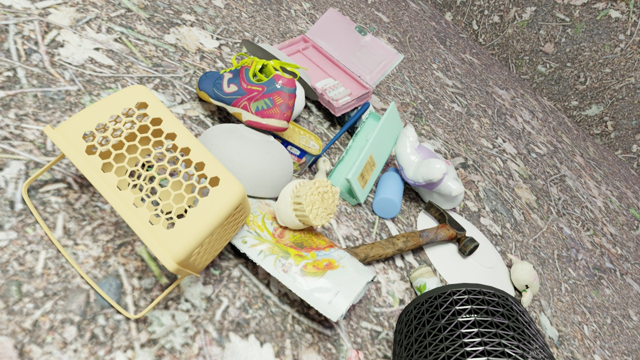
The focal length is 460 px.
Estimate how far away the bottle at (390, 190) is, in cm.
82.3
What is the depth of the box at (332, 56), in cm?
91.9
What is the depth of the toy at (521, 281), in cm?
85.2
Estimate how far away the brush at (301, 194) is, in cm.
64.3
